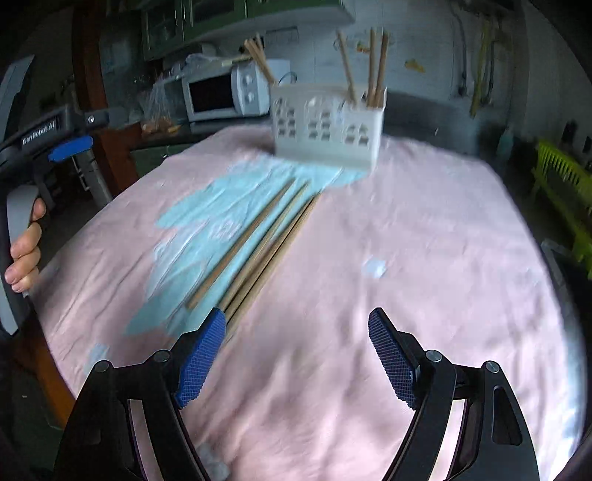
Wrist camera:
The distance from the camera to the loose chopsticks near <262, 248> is 232 millimeters.
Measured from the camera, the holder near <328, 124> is 319 millimeters away.
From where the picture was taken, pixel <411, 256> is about 212 millimeters away.
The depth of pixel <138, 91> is 897 millimeters.
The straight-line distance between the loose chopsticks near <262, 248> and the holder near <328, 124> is 232 millimeters.
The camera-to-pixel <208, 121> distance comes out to 882 millimeters.
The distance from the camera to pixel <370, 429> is 108 millimeters.
